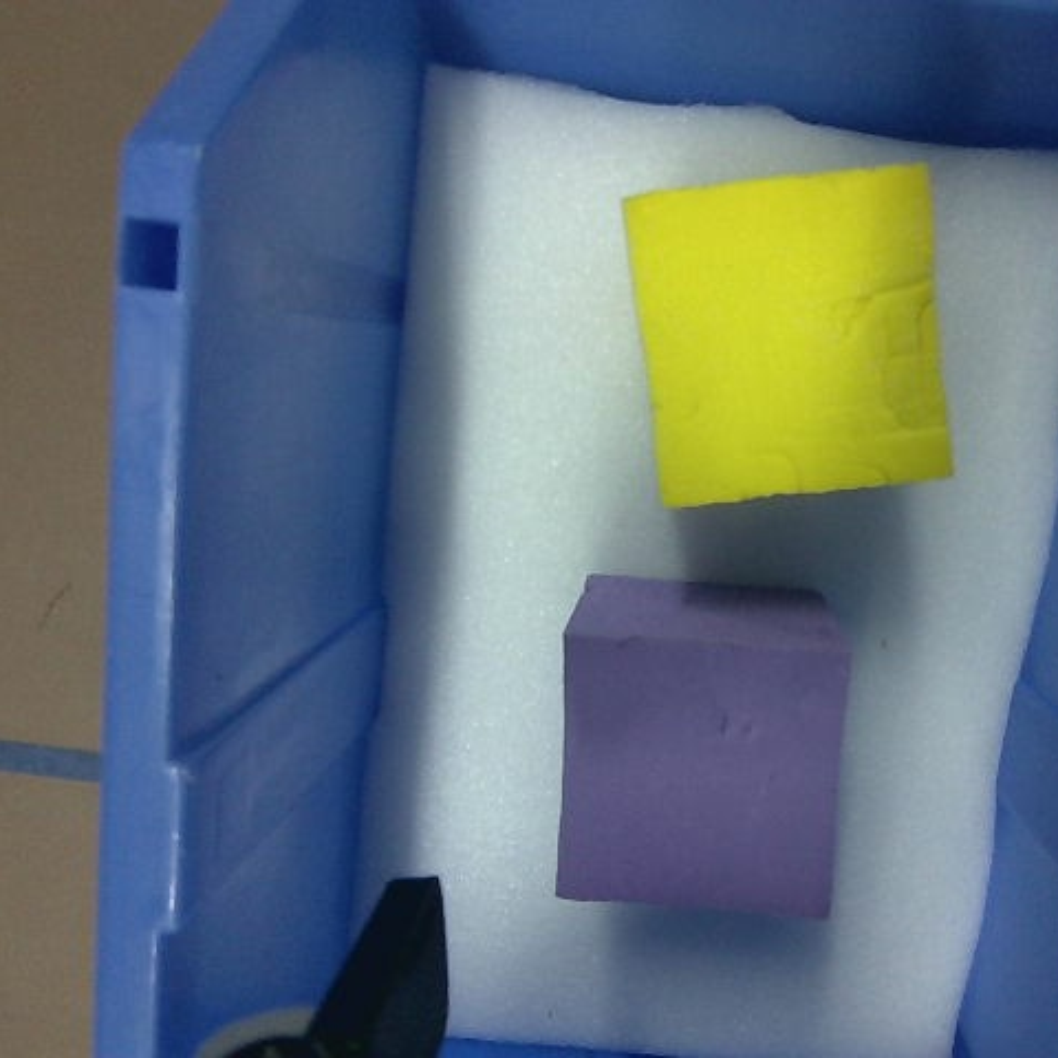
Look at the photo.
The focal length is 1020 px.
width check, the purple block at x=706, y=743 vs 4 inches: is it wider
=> No
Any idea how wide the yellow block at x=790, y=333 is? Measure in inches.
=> 2 inches
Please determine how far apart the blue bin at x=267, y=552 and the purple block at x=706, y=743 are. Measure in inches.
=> 4 inches
